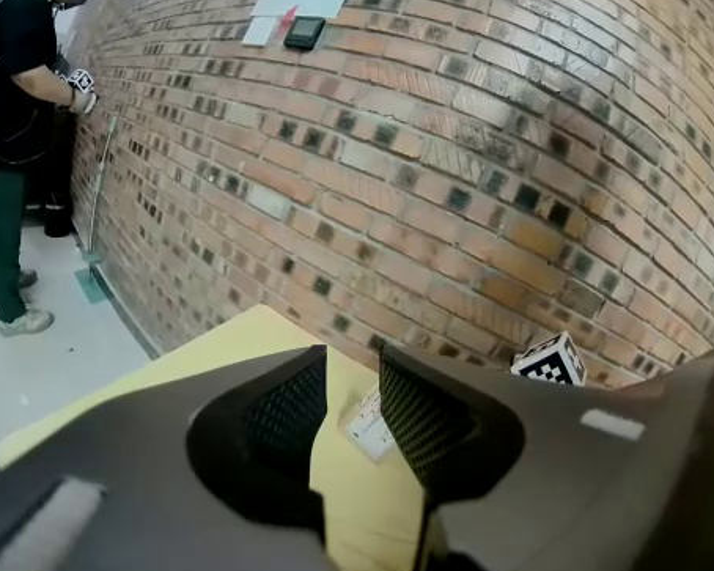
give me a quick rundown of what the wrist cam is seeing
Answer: Two dark gripper fingers with textured inner pads reach over a yellow surface that has a pale printed item on it. Behind it is a brick-patterned wall, with a black-and-white marker cube near the right side. A person in a dark top and green trousers stands at the far left.
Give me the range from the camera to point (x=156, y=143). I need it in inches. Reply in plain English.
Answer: Seen from the camera, point (x=156, y=143) lies at a depth of 23 inches.
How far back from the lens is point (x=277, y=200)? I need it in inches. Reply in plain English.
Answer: From the look of it, point (x=277, y=200) is 20 inches from the camera.
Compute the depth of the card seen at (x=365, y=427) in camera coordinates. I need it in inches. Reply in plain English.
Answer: The card seen at (x=365, y=427) lies at roughly 16 inches from the camera.
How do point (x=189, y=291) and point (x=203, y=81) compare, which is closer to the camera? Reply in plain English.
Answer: Of point (x=189, y=291) and point (x=203, y=81), the shallower in depth is point (x=203, y=81).
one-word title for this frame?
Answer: Gripper
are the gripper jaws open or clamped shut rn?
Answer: They're open, with a gap between the fingers.
